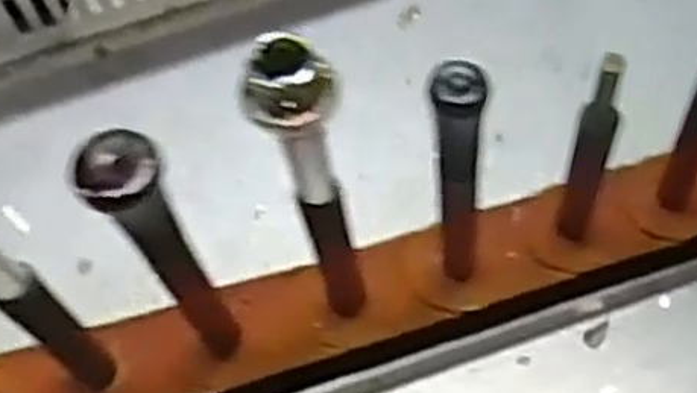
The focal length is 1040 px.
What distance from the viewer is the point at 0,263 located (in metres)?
0.376

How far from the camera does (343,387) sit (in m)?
0.467

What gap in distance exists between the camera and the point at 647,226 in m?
0.479

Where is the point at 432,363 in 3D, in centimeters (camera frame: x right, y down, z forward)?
(3.7, 7.5, 46.9)

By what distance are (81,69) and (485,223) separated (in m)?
0.239

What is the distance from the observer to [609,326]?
47.9cm

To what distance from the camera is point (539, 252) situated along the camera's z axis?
47.6 centimetres

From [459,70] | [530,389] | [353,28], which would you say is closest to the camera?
[459,70]

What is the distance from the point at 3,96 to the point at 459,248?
0.895ft

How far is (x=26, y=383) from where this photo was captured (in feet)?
1.517

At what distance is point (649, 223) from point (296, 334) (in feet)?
0.561

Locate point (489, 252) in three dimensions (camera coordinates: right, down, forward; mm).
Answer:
(65, 26, 478)

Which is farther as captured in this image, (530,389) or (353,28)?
(353,28)

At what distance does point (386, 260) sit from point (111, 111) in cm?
17.2

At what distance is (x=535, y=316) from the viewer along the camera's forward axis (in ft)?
1.554

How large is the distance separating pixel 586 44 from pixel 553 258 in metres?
0.153

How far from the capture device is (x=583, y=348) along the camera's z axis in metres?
0.473

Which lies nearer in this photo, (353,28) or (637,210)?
(637,210)

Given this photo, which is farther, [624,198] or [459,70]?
[624,198]

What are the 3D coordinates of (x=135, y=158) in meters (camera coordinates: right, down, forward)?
(-0.063, -0.011, 0.333)

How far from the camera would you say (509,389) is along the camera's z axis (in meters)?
0.462

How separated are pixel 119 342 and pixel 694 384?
0.255 metres

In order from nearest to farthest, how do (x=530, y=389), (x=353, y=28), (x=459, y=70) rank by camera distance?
1. (x=459, y=70)
2. (x=530, y=389)
3. (x=353, y=28)
